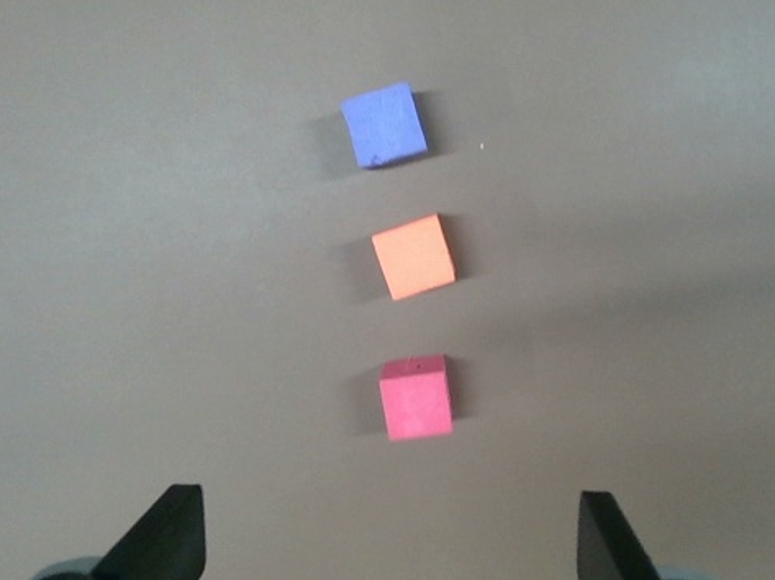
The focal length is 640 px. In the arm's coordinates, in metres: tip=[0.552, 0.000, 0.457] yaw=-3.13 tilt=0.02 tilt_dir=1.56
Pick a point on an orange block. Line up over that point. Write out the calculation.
Orange block: at (415, 259)
Going straight down, the gripper lands at: (423, 299)
Gap right in the image ≈ -0.006 m
Gap up in the image ≈ 0.043 m
Image right, in the arm's axes = (cos(yaw), sin(yaw)) = (cos(-3.13), sin(-3.13)) = (-1.000, -0.012)
Image up, in the arm's axes = (-sin(yaw), cos(yaw)) = (0.012, -1.000)
Move = gap right · image right + gap up · image up = -0.006 · (-1.000, -0.012) + 0.043 · (0.012, -1.000) = (0.007, -0.043) m
New position = tip + move = (0.552, 0.000) + (0.007, -0.043) = (0.559, -0.043) m
Distance to move = √(0.007² + (-0.043)²) = 0.044 m
Lined up already (within 0.02 m)? 0.044 ≥ 0.02, so no
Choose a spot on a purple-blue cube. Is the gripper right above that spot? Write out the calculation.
Purple-blue cube: at (382, 117)
Going straight down, the gripper lands at: (423, 299)
Gap right in the image ≈ -0.031 m
Gap up in the image ≈ 0.167 m
Image right, in the arm's axes = (cos(yaw), sin(yaw)) = (cos(-3.13), sin(-3.13)) = (-1.000, -0.012)
Image up, in the arm's axes = (-sin(yaw), cos(yaw)) = (0.012, -1.000)
Move = gap right · image right + gap up · image up = -0.031 · (-1.000, -0.012) + 0.167 · (0.012, -1.000) = (0.033, -0.167) m
New position = tip + move = (0.552, 0.000) + (0.033, -0.167) = (0.585, -0.167) m
Distance to move = √(0.033² + (-0.167)²) = 0.170 m
Lined up (within 0.02 m)? 0.170 ≥ 0.02, so no
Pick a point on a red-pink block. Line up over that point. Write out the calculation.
Red-pink block: at (415, 390)
Going straight down, the gripper lands at: (423, 299)
Gap right in the image ≈ -0.008 m
Gap up in the image ≈ -0.078 m
Image right, in the arm's axes = (cos(yaw), sin(yaw)) = (cos(-3.13), sin(-3.13)) = (-1.000, -0.012)
Image up, in the arm's axes = (-sin(yaw), cos(yaw)) = (0.012, -1.000)
Move = gap right · image right + gap up · image up = -0.008 · (-1.000, -0.012) + (-0.078) · (0.012, -1.000) = (0.007, 0.078) m
New position = tip + move = (0.552, 0.000) + (0.007, 0.078) = (0.559, 0.078) m
Distance to move = √(0.007² + 0.078²) = 0.078 m
Lined up already (within 0.02 m)? 0.078 ≥ 0.02, so no
